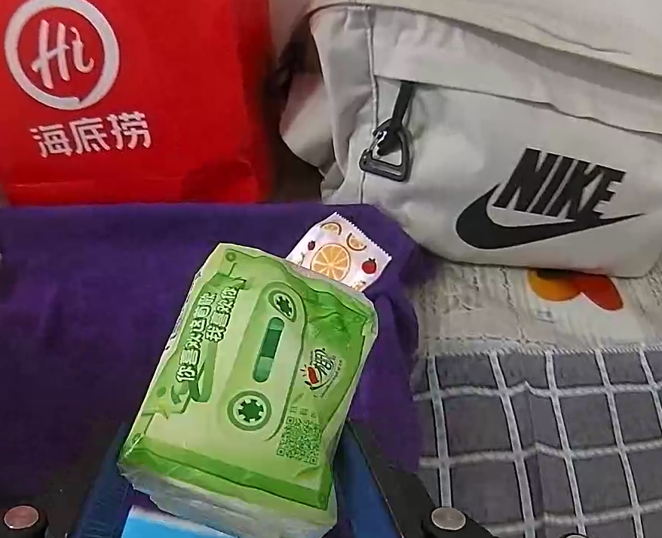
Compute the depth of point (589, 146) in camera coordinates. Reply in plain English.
Point (589, 146) has a depth from the camera of 0.260 meters.
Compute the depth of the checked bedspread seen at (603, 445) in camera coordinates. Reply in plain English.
The checked bedspread seen at (603, 445) has a depth from the camera of 0.227 meters.
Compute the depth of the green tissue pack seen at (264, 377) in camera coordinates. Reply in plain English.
The green tissue pack seen at (264, 377) has a depth from the camera of 0.111 meters.
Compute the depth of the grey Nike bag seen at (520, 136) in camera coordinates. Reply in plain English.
The grey Nike bag seen at (520, 136) has a depth from the camera of 0.260 meters.
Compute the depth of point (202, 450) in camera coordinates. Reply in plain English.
Point (202, 450) has a depth from the camera of 0.096 meters.
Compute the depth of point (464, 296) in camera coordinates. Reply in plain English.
Point (464, 296) has a depth from the camera of 0.305 meters.
